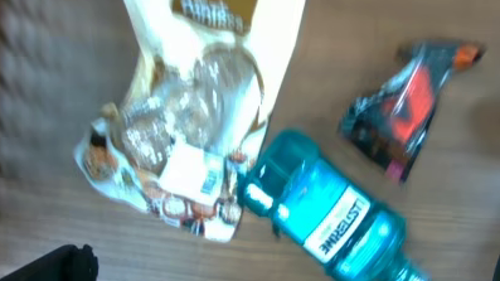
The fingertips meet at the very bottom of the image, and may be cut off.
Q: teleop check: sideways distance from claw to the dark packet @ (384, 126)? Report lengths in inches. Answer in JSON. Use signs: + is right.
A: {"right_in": 3.1}
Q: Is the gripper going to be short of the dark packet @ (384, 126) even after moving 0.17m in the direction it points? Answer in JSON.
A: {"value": true}
